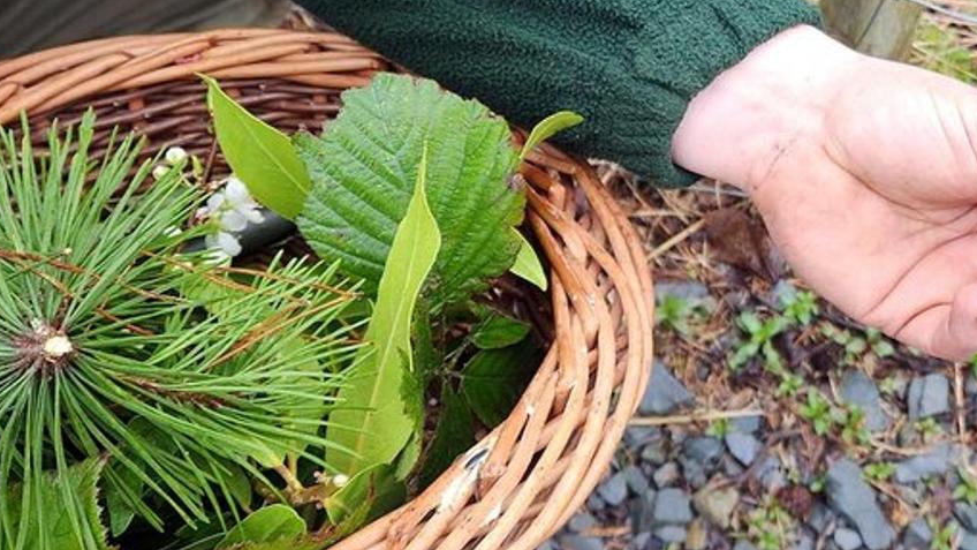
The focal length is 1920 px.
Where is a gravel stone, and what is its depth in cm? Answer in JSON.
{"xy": [857, 505], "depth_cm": 85.8}
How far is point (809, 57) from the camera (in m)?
0.680
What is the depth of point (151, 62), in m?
0.689
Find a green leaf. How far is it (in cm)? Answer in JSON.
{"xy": [386, 353], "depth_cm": 61.3}
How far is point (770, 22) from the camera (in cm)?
66.7
